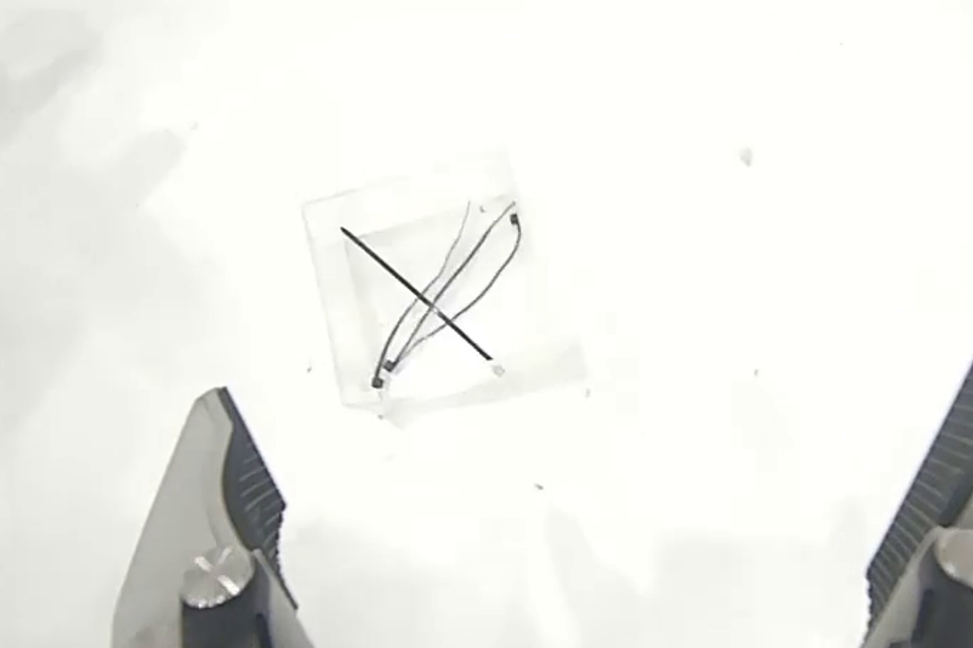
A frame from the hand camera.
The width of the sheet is 112mm.
